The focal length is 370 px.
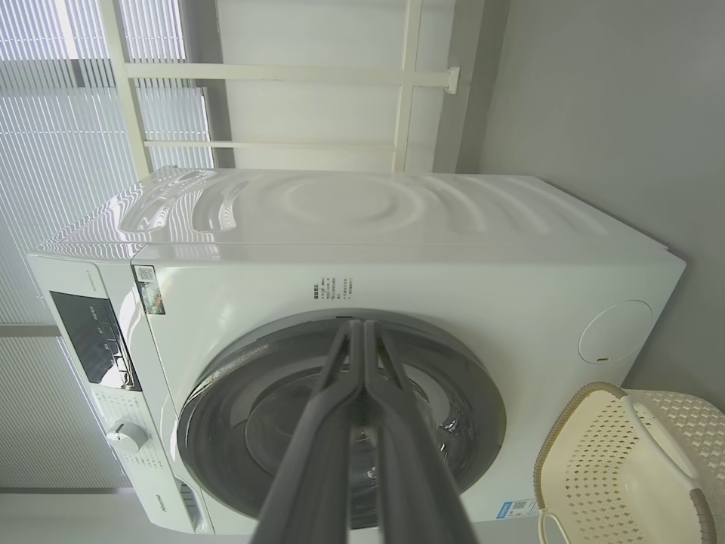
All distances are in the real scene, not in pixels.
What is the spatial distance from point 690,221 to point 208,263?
635 mm

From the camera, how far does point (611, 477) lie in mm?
582

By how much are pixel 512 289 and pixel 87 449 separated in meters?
2.511

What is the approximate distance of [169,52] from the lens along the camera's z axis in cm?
119.6

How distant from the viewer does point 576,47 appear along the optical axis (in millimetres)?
770

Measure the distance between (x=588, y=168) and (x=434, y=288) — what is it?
482 mm

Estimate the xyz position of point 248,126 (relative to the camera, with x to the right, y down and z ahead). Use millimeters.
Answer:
(-398, -499, 1302)

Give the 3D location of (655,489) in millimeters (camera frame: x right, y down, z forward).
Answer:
(443, 328, 528)

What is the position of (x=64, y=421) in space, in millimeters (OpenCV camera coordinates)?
(-1635, 817, 1879)

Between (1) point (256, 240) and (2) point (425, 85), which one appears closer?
(1) point (256, 240)

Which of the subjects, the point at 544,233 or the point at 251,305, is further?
the point at 544,233

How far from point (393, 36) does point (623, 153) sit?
866 millimetres

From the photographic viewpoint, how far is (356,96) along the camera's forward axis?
1.286 meters

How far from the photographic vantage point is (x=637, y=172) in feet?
1.990

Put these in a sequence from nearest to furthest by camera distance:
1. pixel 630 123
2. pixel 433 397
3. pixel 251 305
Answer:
1. pixel 251 305
2. pixel 433 397
3. pixel 630 123

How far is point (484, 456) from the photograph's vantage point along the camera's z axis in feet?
1.825

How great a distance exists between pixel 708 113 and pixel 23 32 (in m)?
1.840

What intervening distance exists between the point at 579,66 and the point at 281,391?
0.833 meters

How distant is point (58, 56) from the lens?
125.2 centimetres

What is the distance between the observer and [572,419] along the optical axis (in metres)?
0.526

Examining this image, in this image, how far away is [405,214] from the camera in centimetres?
59.4

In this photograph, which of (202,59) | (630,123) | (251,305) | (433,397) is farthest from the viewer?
(202,59)

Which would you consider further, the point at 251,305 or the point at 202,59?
the point at 202,59
